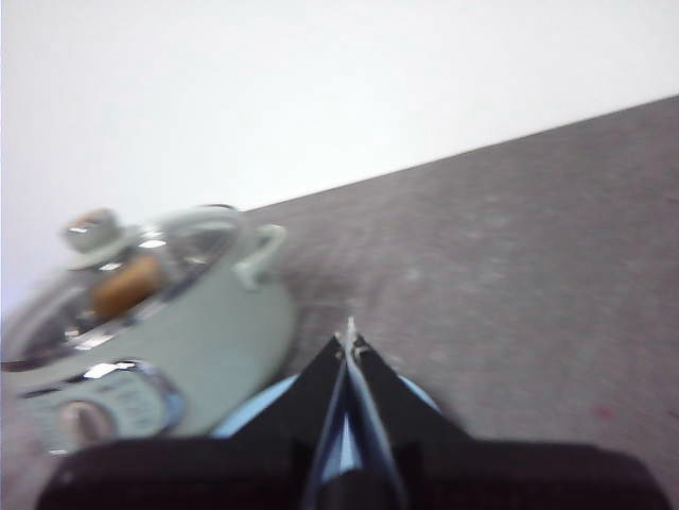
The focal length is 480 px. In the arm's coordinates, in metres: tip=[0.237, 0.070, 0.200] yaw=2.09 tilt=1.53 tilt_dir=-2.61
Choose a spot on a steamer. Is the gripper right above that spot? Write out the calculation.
Steamer: pixel (150, 340)
Where the gripper would land: below the picture
Gap right in the picture ≈ -0.171 m
Gap up in the picture ≈ 0.178 m
Picture right, in the arm's axes = (cos(yaw), sin(yaw)) = (cos(2.09), sin(2.09)) = (-0.496, 0.868)
Picture up, in the arm's axes = (-sin(yaw), cos(yaw)) = (-0.868, -0.496)
Move = gap right × picture right + gap up × picture up = -0.171 × (-0.496, 0.868) + 0.178 × (-0.868, -0.496) = (-0.070, -0.237) m
Target = tip + move = (0.237, 0.070) + (-0.070, -0.237) = (0.167, -0.167) m
Length of the move = √((-0.070)² + (-0.237)²) = 0.247 m
Lined up (within 0.02 m)? 0.247 ≥ 0.02, so no
